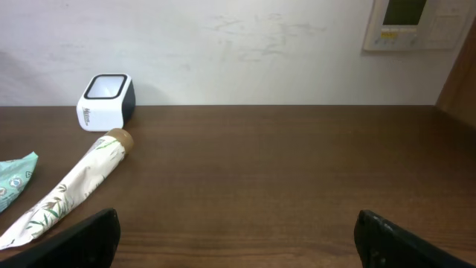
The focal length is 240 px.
Is the light green wipes packet located at [17, 168] at a distance of less than 500 millimeters from the tips of the gripper fingers? (Y/N)
Y
